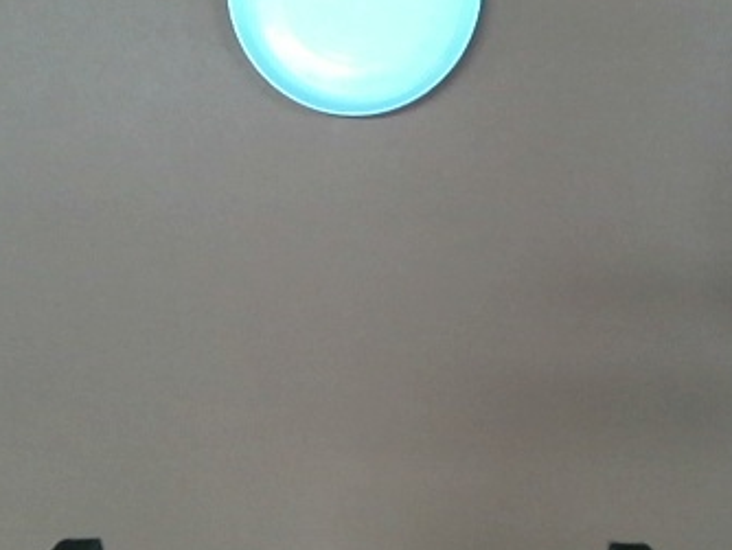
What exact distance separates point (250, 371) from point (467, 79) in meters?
0.283

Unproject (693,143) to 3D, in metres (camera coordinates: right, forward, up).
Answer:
(0.248, 0.630, 0.100)

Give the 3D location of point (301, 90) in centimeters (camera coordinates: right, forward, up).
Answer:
(-4.7, 63.3, 13.7)

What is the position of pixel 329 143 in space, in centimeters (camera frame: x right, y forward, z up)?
(-2.7, 65.0, 10.0)

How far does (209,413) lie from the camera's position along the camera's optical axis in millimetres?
689

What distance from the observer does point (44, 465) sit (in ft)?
2.317

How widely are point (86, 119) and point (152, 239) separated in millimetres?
104

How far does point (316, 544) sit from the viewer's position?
2.294 feet

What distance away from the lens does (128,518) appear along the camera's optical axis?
708 millimetres

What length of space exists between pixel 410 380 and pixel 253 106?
24.5cm

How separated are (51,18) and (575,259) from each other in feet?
1.440

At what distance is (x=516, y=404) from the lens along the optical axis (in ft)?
2.197

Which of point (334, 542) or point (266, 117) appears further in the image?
point (334, 542)

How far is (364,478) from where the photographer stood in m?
0.688

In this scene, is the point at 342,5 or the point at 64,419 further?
the point at 64,419

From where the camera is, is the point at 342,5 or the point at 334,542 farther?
the point at 334,542

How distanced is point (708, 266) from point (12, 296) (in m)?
0.547

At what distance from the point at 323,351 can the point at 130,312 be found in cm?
15.6

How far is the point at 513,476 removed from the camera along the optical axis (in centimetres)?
67.9

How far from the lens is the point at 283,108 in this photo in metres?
0.648

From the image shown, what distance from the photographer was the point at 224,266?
670mm
